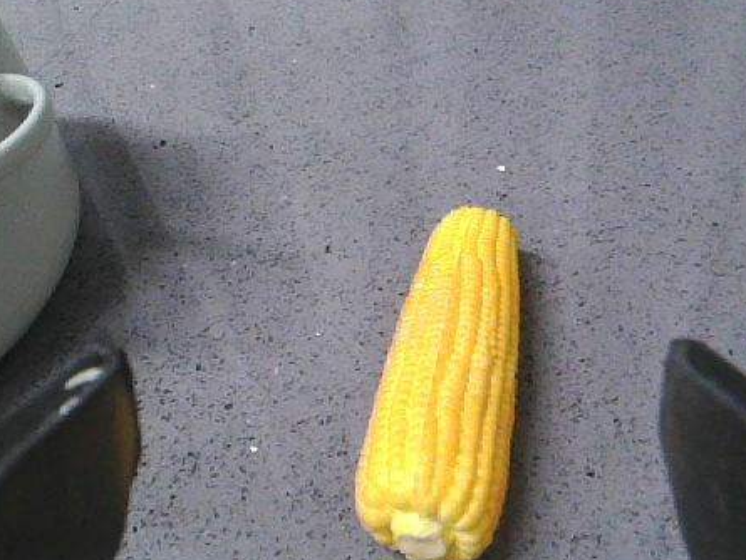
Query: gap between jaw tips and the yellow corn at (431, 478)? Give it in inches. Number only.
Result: 6
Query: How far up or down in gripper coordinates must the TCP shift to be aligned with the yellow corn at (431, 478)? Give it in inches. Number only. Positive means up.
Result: -4
